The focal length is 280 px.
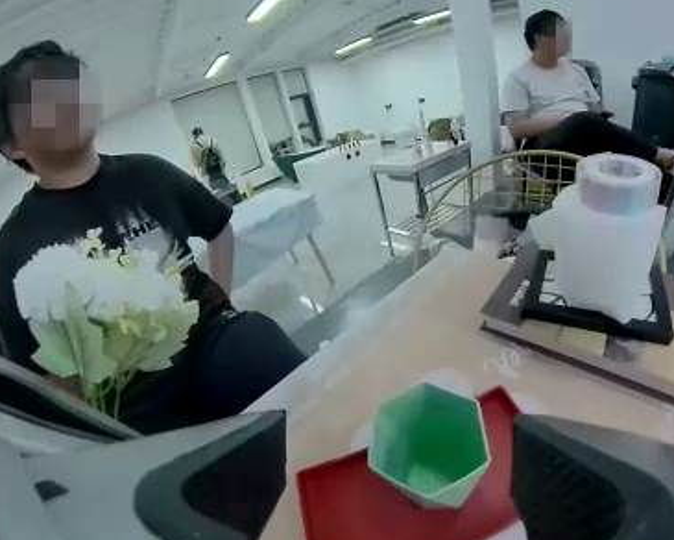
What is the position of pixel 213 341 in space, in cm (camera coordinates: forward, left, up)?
(54.3, 24.8, -13.8)

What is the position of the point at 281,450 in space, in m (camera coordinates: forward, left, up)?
(0.084, 0.020, -0.059)

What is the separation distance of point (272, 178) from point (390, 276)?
163.50 inches

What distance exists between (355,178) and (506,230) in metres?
3.701

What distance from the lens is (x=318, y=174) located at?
12.528ft

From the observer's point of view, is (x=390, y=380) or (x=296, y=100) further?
(x=296, y=100)

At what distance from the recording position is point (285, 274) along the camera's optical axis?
244.6 centimetres

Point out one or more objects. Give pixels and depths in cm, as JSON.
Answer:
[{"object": "tray", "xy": [359, 524], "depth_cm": 17.0}, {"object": "cup", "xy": [431, 446], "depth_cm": 18.1}]

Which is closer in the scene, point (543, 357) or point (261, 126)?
point (543, 357)

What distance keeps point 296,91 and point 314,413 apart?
19.726ft

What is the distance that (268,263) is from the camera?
1.739 m

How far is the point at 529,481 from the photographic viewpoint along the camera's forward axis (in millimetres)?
55

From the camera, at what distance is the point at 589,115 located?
732 millimetres

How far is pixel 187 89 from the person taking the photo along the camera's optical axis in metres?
4.227

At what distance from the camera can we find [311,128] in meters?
5.292

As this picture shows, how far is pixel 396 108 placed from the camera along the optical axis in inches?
190.27

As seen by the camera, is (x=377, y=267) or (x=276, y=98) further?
(x=276, y=98)

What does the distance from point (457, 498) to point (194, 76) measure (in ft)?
18.967
